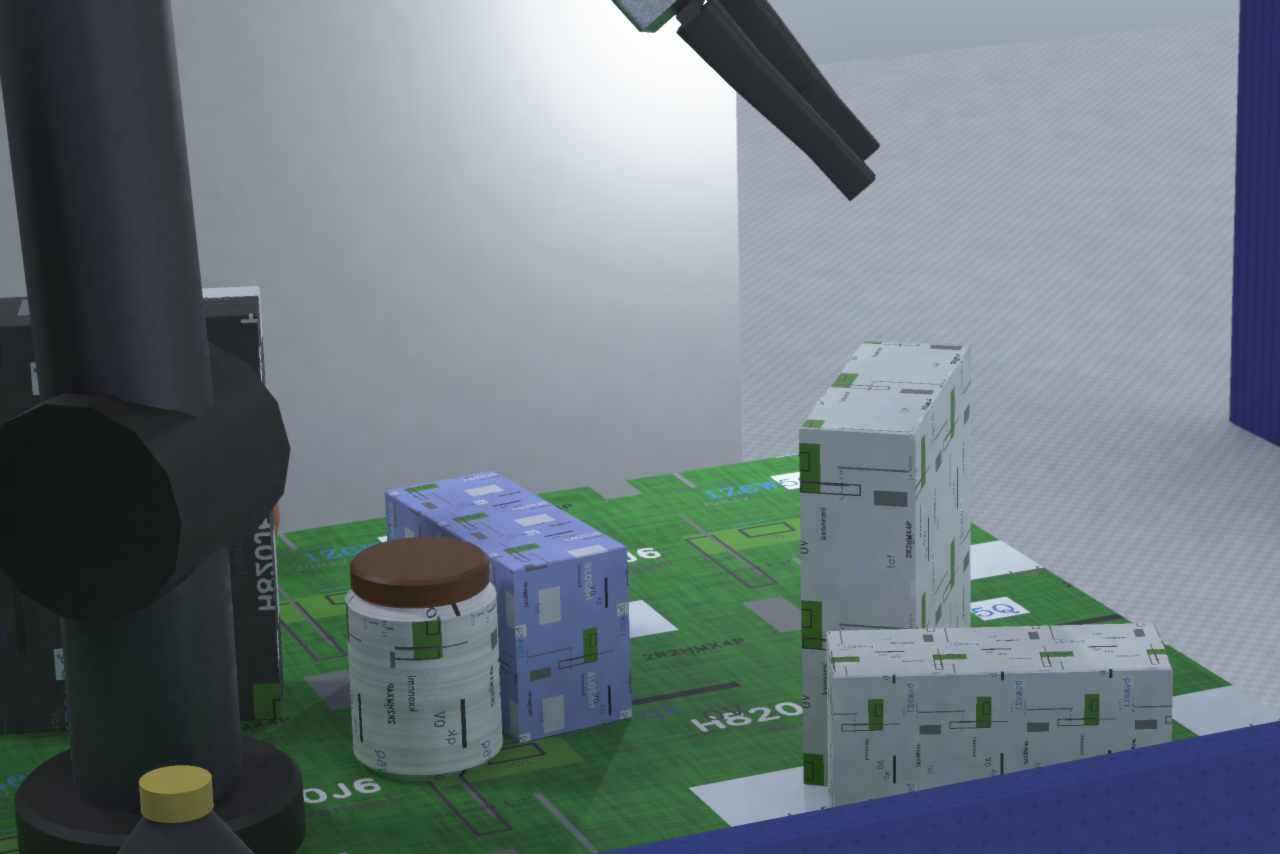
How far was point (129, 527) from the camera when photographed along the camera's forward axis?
1595mm

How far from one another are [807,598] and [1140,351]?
324.1cm

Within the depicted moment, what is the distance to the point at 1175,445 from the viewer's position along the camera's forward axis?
14.728 feet

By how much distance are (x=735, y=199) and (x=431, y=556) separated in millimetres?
724

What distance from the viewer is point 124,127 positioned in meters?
1.571

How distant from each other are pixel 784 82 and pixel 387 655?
45.6 centimetres

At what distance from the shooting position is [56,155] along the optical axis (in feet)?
5.154

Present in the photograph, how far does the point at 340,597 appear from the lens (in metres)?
2.046

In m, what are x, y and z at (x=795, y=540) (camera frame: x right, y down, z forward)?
(0.095, 0.069, 2.121)

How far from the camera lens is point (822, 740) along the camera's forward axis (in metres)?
1.752

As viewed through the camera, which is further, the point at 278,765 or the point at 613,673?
the point at 613,673

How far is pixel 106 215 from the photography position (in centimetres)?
157.7

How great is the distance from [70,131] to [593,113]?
2.802 ft

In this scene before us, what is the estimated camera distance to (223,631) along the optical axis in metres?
1.663

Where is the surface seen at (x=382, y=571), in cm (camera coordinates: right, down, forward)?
(-13.0, 7.3, 176.1)

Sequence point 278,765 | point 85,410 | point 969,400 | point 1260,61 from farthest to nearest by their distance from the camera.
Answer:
point 1260,61 > point 969,400 > point 278,765 > point 85,410

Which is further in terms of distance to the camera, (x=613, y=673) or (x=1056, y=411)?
(x=1056, y=411)
